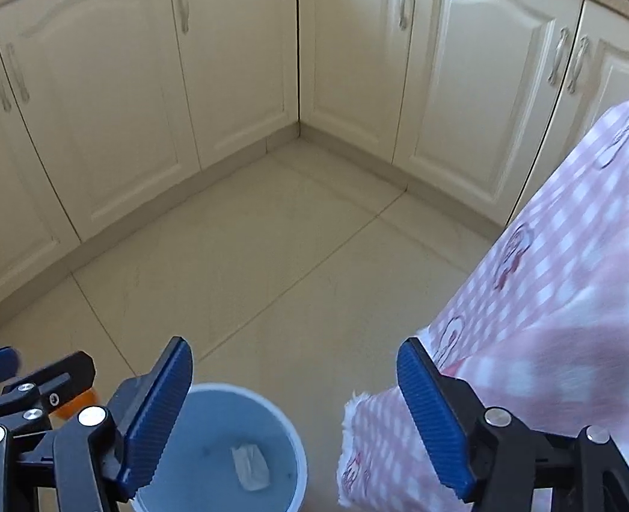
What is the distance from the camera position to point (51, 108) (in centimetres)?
63.3

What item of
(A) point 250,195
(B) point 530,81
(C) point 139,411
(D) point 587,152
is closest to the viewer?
(C) point 139,411

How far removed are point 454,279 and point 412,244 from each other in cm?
15.9

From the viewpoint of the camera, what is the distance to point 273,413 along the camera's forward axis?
466mm

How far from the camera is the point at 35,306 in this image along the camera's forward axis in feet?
2.774

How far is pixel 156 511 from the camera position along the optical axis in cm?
39.6

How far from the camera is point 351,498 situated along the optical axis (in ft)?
1.050

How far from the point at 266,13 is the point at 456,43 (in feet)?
1.849

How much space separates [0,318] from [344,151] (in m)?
1.263

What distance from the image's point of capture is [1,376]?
0.482 ft

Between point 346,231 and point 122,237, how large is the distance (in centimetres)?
67.2

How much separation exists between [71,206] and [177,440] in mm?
662

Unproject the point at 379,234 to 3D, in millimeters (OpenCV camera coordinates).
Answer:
(190, -63, 1070)

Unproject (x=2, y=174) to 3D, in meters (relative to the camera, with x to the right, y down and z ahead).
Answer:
(-0.713, -0.184, 0.613)

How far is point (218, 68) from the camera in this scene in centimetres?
94.2

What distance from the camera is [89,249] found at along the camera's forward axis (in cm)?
93.6

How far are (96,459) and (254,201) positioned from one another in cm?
111.7

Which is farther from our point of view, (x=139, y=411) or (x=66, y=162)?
(x=66, y=162)

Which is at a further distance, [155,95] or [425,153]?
[425,153]

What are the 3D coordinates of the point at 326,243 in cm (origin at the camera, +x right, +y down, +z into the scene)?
(3.3, -3.5, 104.1)

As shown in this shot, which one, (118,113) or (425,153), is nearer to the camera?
(118,113)

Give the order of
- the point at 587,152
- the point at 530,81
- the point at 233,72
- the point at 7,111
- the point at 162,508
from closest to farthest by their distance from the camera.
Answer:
the point at 587,152 < the point at 162,508 < the point at 7,111 < the point at 530,81 < the point at 233,72

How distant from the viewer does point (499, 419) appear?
0.073m
